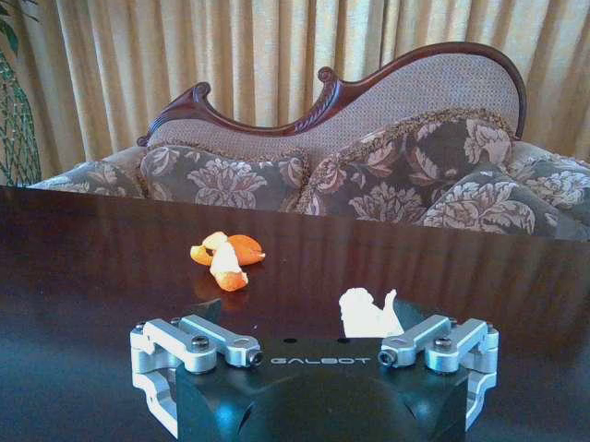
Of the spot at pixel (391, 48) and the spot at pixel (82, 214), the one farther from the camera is the spot at pixel (391, 48).
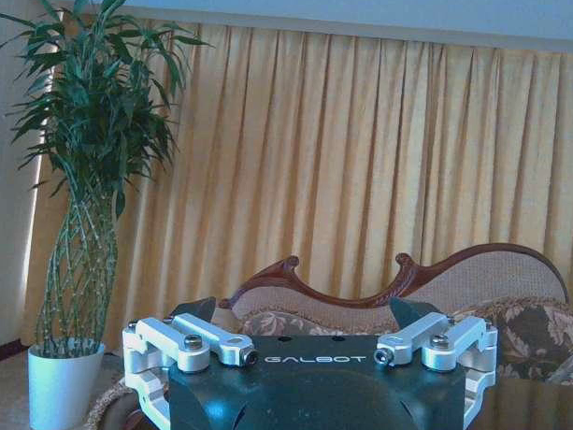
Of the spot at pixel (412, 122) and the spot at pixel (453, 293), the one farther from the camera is the spot at pixel (412, 122).
